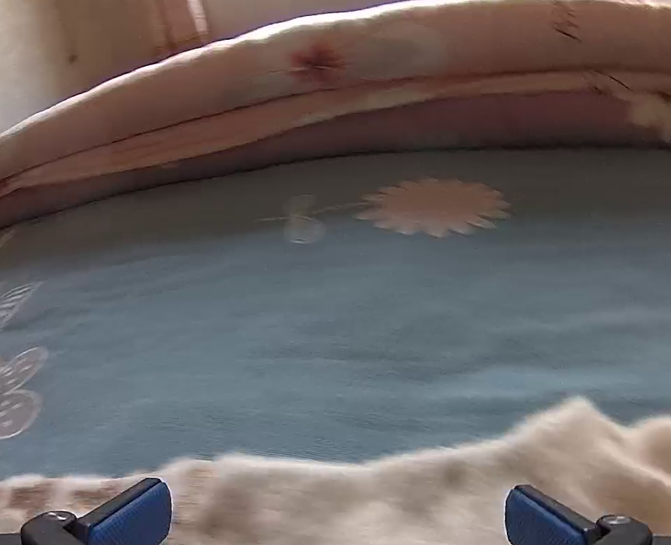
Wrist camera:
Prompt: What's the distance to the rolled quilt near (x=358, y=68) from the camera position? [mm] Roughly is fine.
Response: Looks like 650 millimetres.

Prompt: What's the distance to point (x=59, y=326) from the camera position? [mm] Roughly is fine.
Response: Looks like 466 millimetres.

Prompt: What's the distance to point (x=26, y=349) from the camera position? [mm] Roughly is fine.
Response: Looks like 445 millimetres.

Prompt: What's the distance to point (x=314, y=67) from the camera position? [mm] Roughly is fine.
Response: Looks like 660 millimetres.

